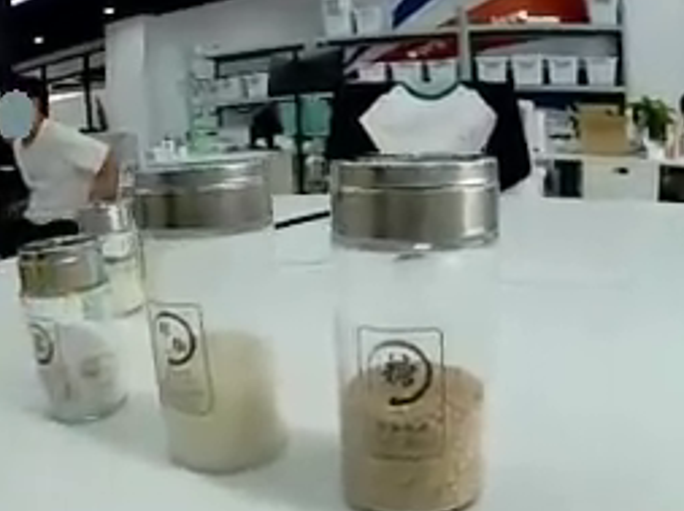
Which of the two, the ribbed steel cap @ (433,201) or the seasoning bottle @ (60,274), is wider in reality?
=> seasoning bottle
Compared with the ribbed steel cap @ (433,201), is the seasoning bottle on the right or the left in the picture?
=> left
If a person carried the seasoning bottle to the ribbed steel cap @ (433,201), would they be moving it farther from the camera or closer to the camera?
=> closer
